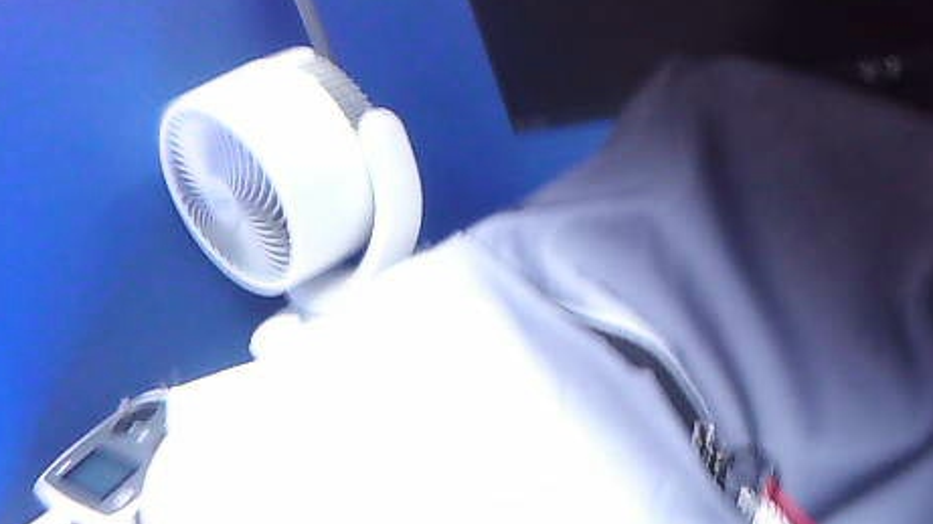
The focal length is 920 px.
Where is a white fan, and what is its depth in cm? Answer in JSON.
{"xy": [292, 175], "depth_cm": 84.1}
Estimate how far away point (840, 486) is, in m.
0.34
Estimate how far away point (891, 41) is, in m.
0.58
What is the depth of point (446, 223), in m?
1.20
